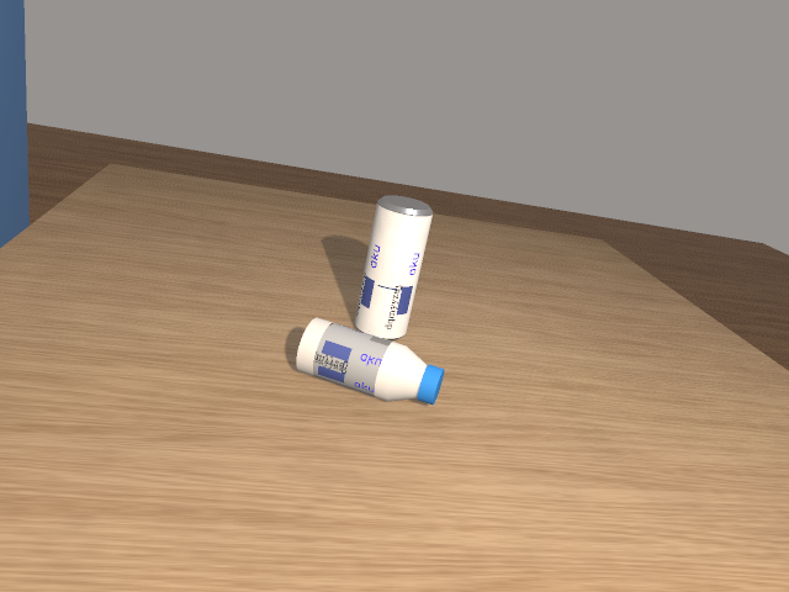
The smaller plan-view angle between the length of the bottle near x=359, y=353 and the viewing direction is 77°.
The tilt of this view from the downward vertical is 68°.
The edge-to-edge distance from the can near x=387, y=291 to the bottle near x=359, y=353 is 6.6 cm.
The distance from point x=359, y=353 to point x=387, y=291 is 10.9 cm.
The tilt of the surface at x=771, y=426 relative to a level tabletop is 0°.
